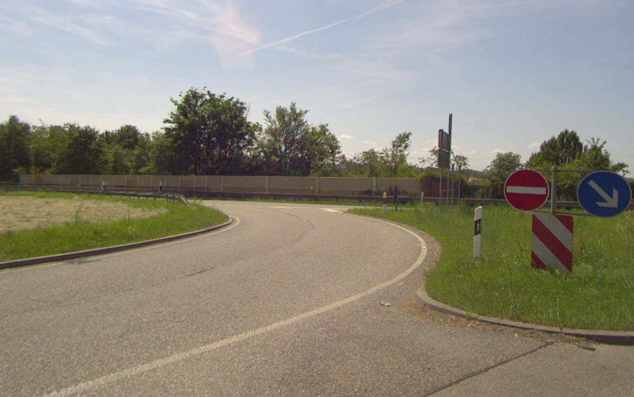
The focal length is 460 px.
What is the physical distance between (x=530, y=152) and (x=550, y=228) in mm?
61241

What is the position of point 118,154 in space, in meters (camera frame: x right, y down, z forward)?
(-28.71, -6.08, 64.93)

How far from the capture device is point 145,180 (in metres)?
48.5

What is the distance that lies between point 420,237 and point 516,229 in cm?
286

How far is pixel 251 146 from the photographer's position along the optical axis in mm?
49237

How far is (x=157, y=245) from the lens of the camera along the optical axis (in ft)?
32.8

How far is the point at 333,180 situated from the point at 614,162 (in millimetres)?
23148

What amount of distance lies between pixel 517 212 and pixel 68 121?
210ft

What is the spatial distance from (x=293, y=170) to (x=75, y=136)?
31.2 m

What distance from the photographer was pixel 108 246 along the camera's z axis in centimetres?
918

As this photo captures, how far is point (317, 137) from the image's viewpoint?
54.5m

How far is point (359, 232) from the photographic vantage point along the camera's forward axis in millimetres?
13286

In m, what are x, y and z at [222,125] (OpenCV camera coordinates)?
(-9.58, -7.03, 46.20)

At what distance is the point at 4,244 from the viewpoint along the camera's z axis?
26.7 feet

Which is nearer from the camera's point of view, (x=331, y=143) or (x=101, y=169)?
(x=331, y=143)

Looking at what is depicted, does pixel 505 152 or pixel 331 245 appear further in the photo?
pixel 505 152

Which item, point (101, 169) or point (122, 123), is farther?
point (122, 123)

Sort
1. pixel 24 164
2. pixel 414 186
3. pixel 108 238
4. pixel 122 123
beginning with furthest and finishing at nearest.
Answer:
pixel 122 123 > pixel 24 164 > pixel 414 186 > pixel 108 238

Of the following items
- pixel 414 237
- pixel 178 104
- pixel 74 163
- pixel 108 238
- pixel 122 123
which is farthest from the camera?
pixel 122 123

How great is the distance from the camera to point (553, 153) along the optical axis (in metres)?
56.0

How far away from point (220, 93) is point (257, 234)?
3776 centimetres

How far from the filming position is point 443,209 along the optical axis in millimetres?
18981

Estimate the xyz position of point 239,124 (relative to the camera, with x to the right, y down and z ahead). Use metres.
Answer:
(-7.86, -7.25, 46.36)
